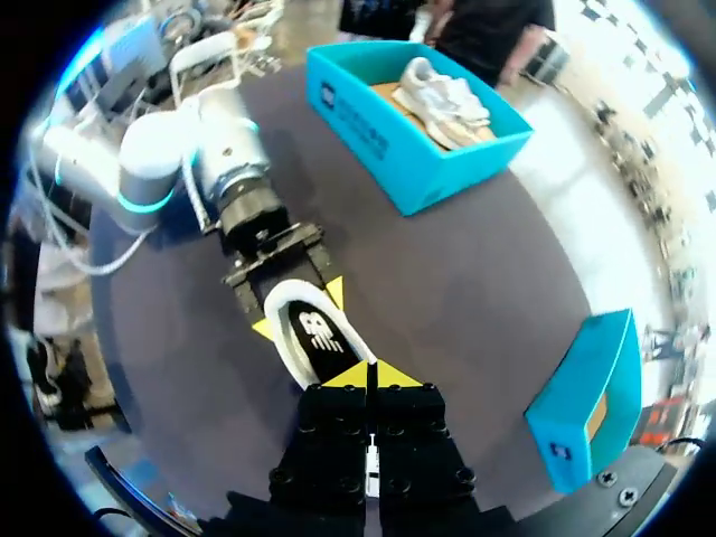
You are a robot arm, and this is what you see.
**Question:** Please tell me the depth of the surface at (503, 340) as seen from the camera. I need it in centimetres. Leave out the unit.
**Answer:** 33.6

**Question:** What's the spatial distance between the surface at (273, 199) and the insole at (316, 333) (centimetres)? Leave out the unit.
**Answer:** 15.1

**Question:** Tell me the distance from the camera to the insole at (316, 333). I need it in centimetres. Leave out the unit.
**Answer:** 25.5

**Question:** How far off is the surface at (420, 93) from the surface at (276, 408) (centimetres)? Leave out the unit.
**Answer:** 60.3

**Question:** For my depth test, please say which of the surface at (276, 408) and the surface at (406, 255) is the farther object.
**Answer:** surface at (406, 255)

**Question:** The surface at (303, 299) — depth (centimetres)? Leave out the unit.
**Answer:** 19.8

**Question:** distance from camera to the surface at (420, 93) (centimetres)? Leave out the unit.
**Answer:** 37.0

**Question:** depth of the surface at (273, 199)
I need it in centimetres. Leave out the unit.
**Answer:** 19.8

